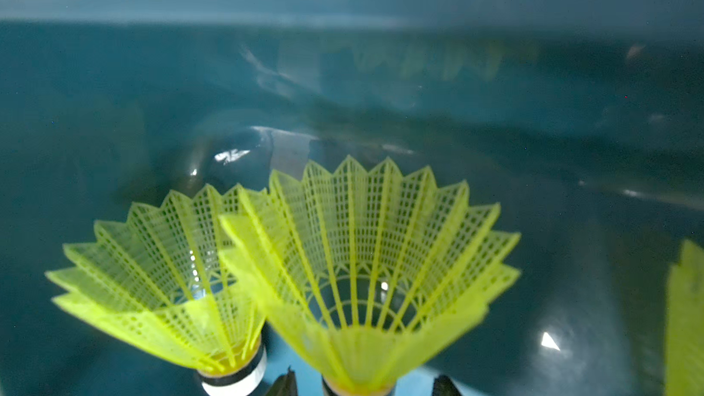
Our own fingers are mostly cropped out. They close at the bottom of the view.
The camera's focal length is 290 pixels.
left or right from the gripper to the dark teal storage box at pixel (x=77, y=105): Left
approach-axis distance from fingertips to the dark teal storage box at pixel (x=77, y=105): 19 mm
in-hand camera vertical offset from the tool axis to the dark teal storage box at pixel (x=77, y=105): Up by 81 mm
